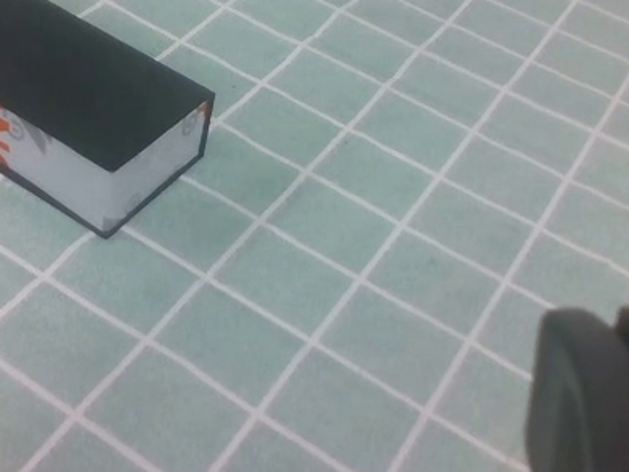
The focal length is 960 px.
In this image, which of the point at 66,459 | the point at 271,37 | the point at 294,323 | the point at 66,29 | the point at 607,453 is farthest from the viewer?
the point at 271,37

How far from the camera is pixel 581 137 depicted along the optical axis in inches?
19.05

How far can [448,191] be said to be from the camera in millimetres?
435

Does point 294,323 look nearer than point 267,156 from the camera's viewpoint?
Yes

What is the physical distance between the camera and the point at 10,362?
0.33 meters

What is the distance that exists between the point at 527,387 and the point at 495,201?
0.10 m

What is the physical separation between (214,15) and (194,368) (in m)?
0.22

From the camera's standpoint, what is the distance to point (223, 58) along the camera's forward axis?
46.7cm

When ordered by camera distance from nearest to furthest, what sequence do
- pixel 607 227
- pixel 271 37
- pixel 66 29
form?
pixel 66 29 → pixel 607 227 → pixel 271 37

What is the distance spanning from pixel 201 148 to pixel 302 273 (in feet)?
0.24

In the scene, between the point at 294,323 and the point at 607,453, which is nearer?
the point at 607,453

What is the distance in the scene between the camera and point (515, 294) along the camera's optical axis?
15.80 inches

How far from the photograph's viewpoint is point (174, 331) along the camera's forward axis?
35.0 cm

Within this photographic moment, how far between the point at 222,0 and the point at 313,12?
0.162ft

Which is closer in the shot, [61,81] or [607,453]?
[607,453]

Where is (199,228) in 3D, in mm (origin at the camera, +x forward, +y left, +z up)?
(387, 46, 3)

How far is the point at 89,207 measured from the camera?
368mm

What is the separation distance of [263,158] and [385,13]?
14.6 cm

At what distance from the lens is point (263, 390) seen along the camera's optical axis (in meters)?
0.34

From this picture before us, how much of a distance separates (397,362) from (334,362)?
2.4cm

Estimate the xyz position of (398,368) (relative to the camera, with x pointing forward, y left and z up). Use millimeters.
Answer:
(361, -31, -49)

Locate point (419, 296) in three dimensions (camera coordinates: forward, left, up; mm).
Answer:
(389, -41, -24)

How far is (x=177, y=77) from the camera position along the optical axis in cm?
39.4
